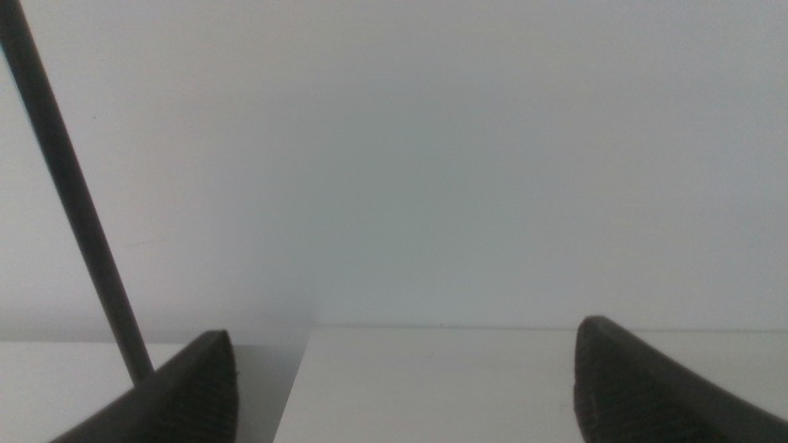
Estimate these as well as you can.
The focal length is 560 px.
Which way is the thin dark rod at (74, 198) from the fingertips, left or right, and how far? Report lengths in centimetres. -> 21.3 cm left.
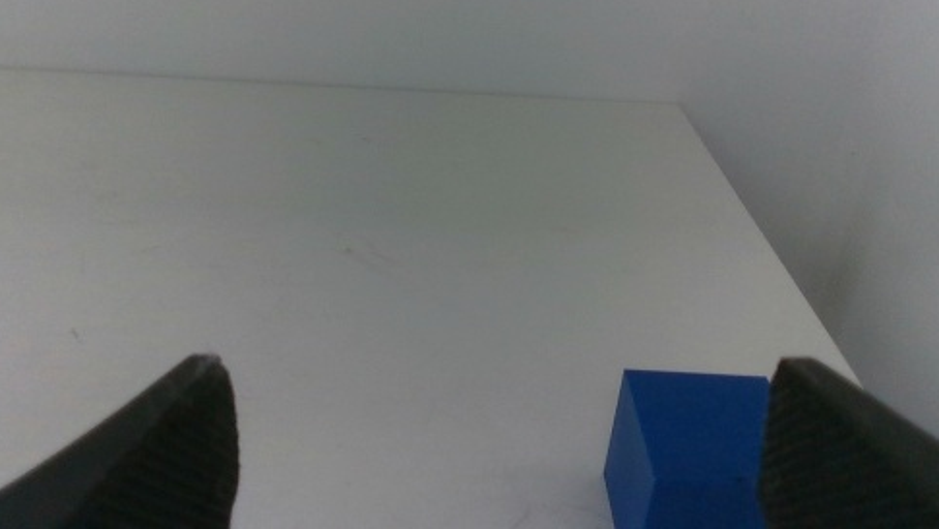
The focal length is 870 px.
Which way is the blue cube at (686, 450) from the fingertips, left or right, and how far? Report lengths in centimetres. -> 6.1 cm right.
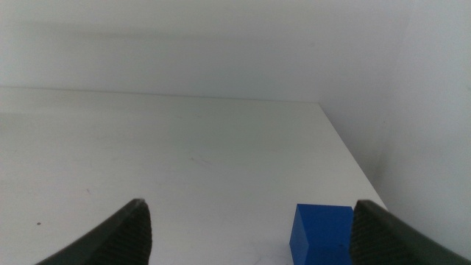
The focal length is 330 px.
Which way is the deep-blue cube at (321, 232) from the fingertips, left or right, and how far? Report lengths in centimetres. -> 6.1 cm right.
